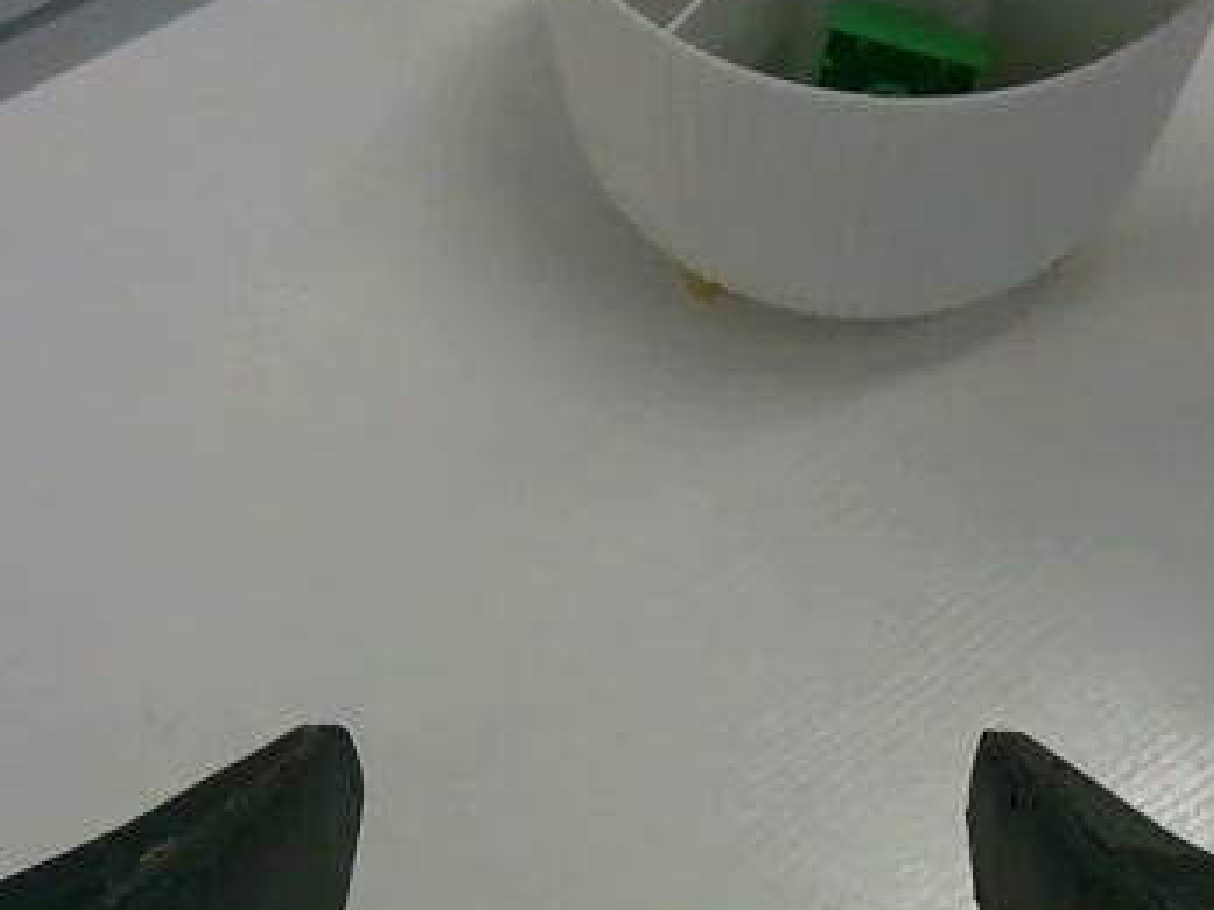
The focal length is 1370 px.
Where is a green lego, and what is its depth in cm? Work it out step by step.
Pixel: (883, 50)
Edge pixels: (822, 40), (983, 72)
Apparent size = sqrt((983 - 822)**2 + (72 - 40)**2) = 164 px
Actual size ~ 3.2 cm
Depth = focal length * actual size / apparent size = 1370 * 3.2 / 164 = 26.7 cm
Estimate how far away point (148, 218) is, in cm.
35.1
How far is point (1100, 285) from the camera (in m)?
0.340
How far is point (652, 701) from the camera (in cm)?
30.2
